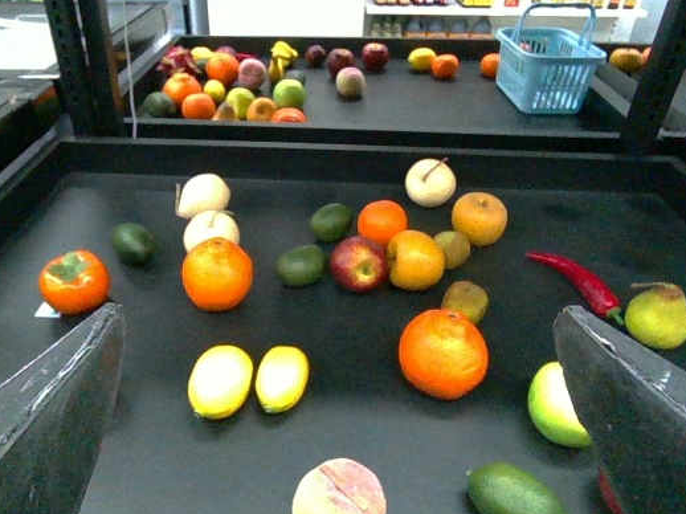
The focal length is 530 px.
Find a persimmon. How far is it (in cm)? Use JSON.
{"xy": [73, 282], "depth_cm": 70.0}
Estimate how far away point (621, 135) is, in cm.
108.9
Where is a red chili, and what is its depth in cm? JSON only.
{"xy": [571, 276], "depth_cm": 78.6}
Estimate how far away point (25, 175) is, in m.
0.950
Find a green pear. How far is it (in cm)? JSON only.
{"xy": [660, 317], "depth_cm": 66.2}
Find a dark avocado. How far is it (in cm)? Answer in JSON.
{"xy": [133, 241], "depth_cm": 80.9}
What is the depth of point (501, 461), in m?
0.545
